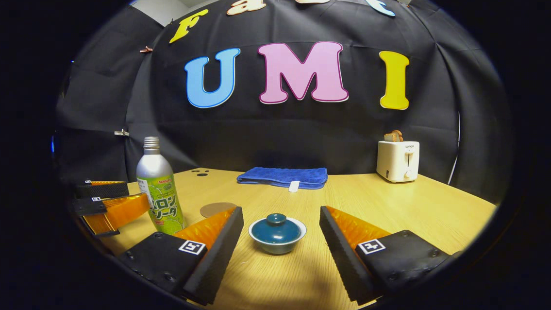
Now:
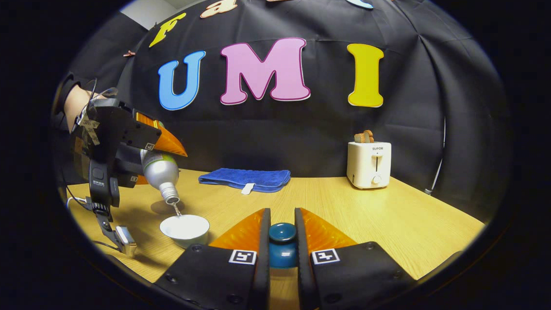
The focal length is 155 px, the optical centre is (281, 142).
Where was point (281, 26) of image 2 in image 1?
[316, 29]
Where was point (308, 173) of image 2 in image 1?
[341, 170]
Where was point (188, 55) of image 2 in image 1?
[220, 52]
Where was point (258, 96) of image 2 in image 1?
[299, 96]
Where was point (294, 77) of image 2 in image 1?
[334, 80]
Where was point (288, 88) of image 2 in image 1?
[328, 89]
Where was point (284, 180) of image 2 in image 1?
[325, 177]
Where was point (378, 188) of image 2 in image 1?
[408, 182]
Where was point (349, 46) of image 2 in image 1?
[381, 53]
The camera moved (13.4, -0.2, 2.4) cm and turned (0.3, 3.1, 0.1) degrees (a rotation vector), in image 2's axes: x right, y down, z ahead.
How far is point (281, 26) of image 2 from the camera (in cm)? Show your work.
Match in image 1: (316, 29)
Lens distortion: too large to triangulate
Estimated depth ≈ 51.3 cm
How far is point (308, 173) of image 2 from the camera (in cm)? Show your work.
Match in image 1: (341, 170)
Lens distortion: too large to triangulate
Estimated depth ≈ 67.5 cm
